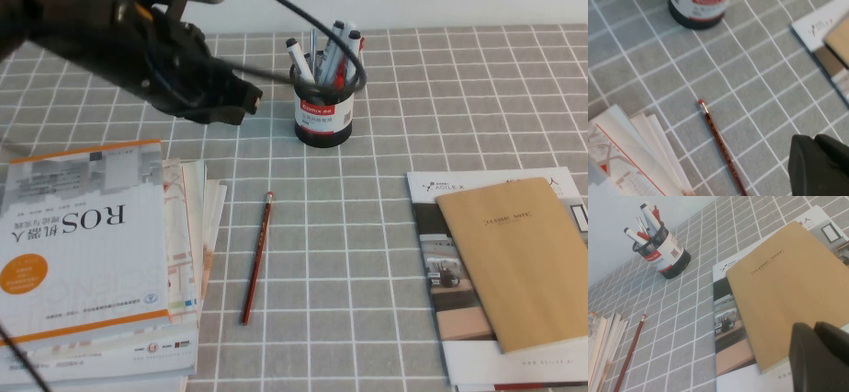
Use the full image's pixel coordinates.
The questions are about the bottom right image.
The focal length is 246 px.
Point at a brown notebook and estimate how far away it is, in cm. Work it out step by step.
Location: (780, 286)
Edge pixels: (741, 317), (840, 261)
Apparent size = √((840 - 741)² + (317 - 261)²) = 114 px
Actual size ≈ 13.8 cm
Depth = focal length × actual size / apparent size = 246 × 13.8 / 114 = 29.8 cm
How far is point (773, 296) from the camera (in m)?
0.32
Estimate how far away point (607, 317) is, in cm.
62.9
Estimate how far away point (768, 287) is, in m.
0.34
